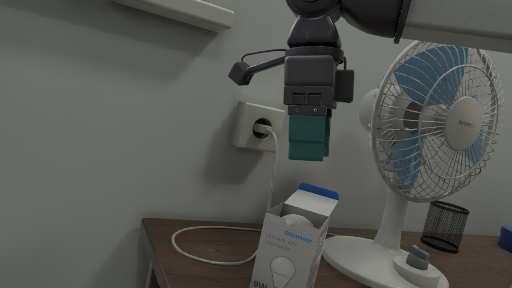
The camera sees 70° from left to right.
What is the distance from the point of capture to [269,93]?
2.329 ft

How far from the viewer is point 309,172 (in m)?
0.78

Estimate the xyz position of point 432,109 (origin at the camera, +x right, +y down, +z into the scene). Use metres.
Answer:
(0.245, -0.048, 0.511)

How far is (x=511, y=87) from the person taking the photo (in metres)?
1.01

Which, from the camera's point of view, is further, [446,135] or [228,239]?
[228,239]

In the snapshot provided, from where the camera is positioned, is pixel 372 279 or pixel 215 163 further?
pixel 215 163

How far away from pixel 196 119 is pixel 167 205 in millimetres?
164

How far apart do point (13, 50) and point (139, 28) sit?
18.0cm

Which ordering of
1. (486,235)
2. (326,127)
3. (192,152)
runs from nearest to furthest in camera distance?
1. (326,127)
2. (192,152)
3. (486,235)

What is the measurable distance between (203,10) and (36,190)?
1.252 ft

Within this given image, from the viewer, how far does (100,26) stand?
56.8 centimetres

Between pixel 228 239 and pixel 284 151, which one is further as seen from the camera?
pixel 284 151

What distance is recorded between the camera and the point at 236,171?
2.330ft

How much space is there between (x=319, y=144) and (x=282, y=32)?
1.193 feet

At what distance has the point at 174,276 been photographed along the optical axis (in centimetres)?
45.9

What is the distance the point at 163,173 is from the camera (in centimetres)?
65.1

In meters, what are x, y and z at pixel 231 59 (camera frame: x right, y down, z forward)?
(-0.044, -0.153, 0.666)

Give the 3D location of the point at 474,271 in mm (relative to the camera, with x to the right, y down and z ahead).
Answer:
(429, 250, 723)

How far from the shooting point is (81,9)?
0.55m

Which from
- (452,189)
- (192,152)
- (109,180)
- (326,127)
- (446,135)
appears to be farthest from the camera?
(192,152)

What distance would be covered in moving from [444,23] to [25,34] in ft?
1.80

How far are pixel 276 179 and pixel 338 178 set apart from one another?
0.514 feet

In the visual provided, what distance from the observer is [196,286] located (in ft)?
1.46
